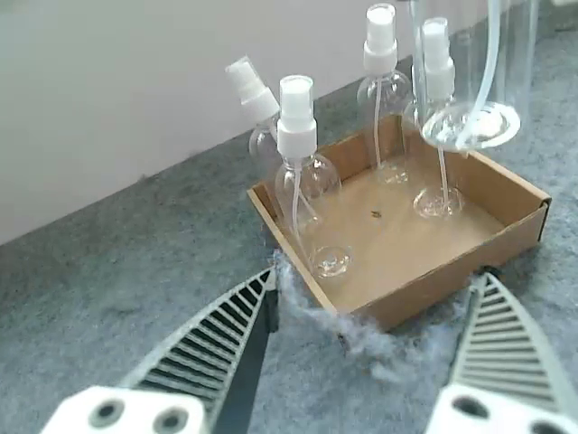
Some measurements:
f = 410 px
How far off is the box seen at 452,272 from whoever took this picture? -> 24.2 cm.
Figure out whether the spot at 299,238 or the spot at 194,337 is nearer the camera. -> The spot at 194,337.
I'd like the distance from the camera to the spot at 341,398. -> 23.5 cm.
